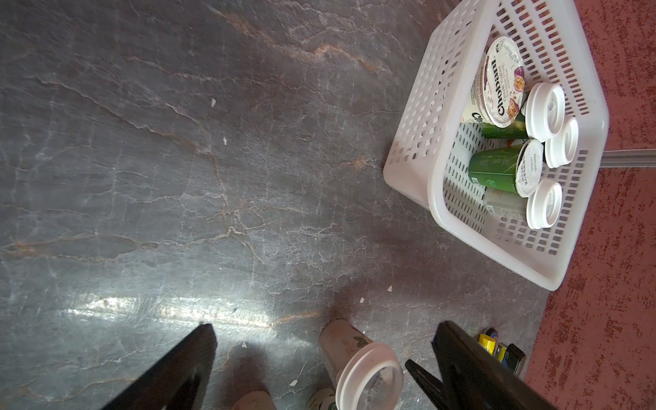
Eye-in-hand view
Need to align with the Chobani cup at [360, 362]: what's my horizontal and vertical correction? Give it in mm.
33 to the right; 129 down
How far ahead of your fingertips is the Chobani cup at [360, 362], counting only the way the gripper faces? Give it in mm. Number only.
64
